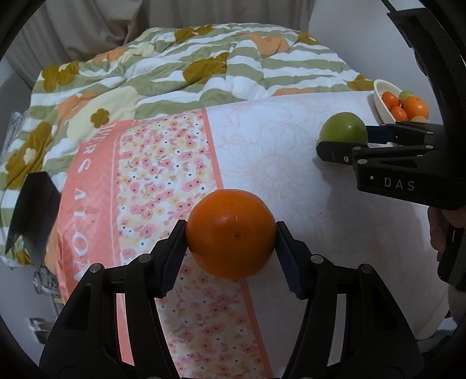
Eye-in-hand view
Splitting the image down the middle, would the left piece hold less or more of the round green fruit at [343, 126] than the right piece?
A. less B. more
A
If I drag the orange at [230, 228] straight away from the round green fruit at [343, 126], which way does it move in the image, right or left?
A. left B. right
A
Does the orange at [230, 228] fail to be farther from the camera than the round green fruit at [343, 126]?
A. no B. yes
B
